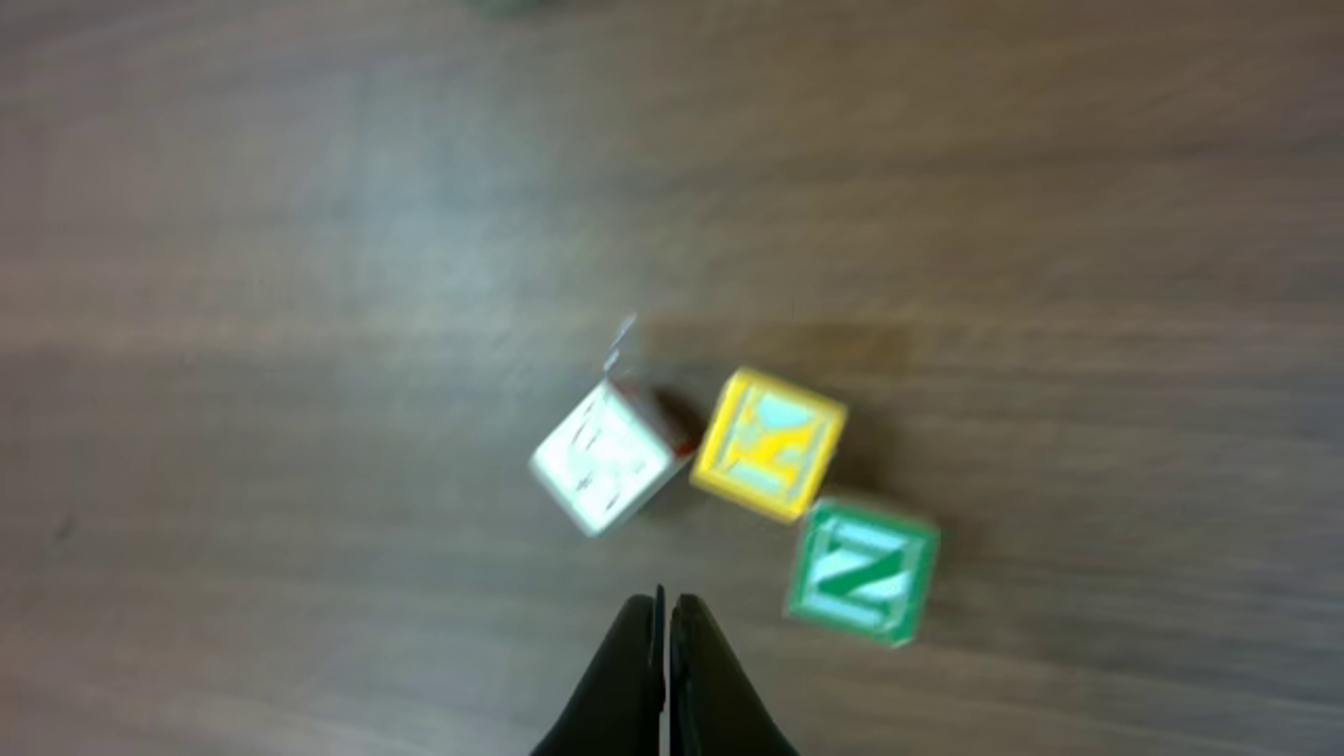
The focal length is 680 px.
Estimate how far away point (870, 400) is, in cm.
19.3
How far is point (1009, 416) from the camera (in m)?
0.182
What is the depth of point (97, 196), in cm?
28.0
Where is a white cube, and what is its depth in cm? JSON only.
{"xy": [614, 452], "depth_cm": 18.3}
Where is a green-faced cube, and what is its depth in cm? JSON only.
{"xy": [870, 549], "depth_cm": 16.4}
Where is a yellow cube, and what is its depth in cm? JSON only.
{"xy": [778, 423], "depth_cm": 17.0}
